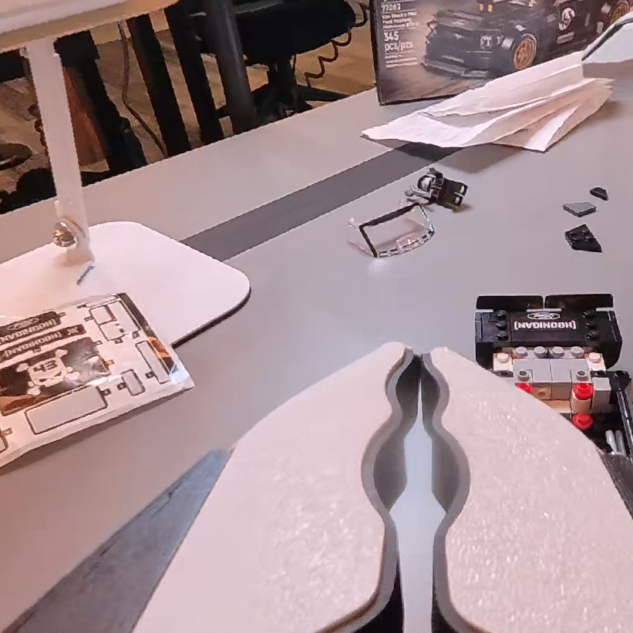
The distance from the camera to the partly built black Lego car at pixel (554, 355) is 257mm.
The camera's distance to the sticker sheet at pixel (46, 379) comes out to 323mm.
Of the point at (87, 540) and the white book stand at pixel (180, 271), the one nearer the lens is the point at (87, 540).
